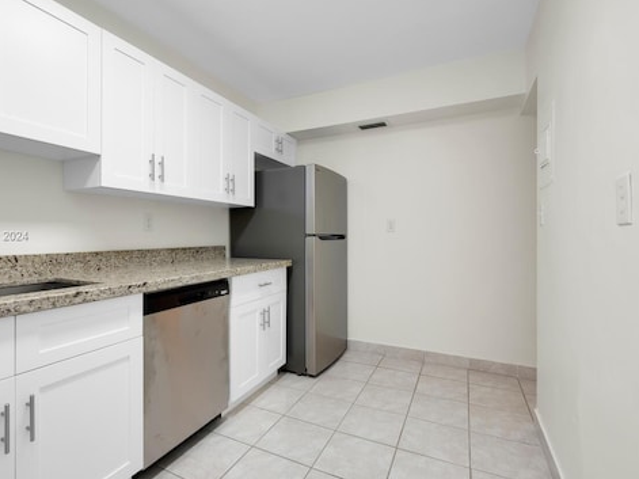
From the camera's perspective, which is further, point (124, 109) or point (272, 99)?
point (272, 99)

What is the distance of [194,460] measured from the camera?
1629mm

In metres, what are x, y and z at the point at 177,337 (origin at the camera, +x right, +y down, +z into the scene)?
(-0.71, 0.48, 1.59)

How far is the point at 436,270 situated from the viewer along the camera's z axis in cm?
308

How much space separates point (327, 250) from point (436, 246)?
0.98 meters

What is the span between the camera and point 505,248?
2879mm

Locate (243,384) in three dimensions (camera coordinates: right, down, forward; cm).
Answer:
(-50, 93, 212)

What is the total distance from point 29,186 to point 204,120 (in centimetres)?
108

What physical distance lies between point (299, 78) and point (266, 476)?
9.27 ft

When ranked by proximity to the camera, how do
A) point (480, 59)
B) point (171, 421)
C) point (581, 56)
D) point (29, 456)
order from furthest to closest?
point (480, 59) > point (171, 421) > point (581, 56) > point (29, 456)

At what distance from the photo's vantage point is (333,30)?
225 cm

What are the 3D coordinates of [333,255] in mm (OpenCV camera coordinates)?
(100, 141, 2975)

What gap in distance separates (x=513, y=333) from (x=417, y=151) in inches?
67.5

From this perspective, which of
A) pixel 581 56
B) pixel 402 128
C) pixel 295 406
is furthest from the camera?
pixel 402 128

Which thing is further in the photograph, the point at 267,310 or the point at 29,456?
the point at 267,310

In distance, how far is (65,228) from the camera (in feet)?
5.63

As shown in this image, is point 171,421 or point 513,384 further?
point 513,384

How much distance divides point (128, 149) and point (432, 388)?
8.44 ft

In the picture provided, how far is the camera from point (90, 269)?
180 centimetres

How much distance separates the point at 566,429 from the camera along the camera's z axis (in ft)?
4.92

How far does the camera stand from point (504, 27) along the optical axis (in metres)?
2.31

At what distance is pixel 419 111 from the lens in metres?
2.83

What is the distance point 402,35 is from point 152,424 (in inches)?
108
